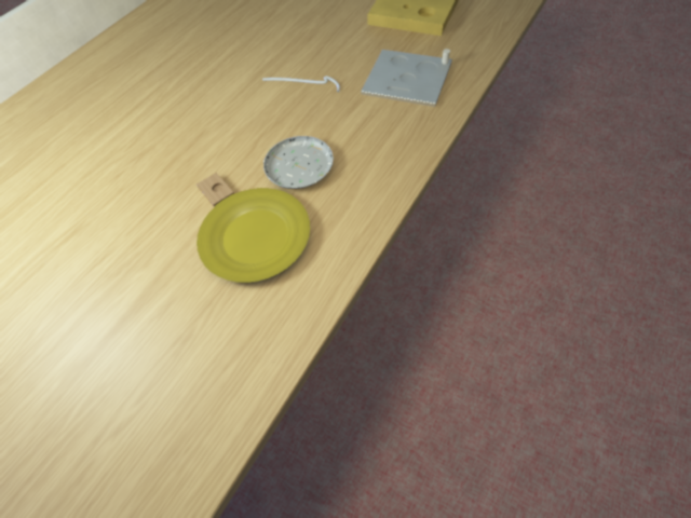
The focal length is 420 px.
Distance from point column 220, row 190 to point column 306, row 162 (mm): 170 mm
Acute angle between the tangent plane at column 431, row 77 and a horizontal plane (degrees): 4°
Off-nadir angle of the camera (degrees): 32°
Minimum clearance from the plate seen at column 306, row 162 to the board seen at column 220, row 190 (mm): 67 mm
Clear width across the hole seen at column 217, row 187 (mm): 22 mm
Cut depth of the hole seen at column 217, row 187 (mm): 6 mm
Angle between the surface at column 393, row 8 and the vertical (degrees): 90°
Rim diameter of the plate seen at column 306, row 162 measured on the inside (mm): 131 mm
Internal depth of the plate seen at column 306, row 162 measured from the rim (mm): 13 mm
